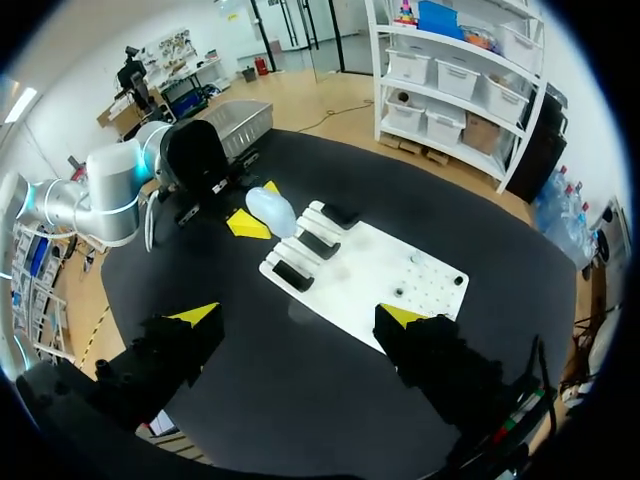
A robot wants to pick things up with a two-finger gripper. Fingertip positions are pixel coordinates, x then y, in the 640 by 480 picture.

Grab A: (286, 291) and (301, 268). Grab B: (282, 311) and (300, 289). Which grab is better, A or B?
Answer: A

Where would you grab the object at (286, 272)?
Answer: [[286, 292], [303, 268]]

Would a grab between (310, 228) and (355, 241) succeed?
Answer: No

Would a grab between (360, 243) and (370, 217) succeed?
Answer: No

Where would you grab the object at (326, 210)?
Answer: [[331, 239], [344, 203]]

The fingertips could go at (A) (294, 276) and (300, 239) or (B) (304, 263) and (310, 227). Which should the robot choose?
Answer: B

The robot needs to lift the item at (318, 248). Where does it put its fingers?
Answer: [[312, 260], [326, 238]]

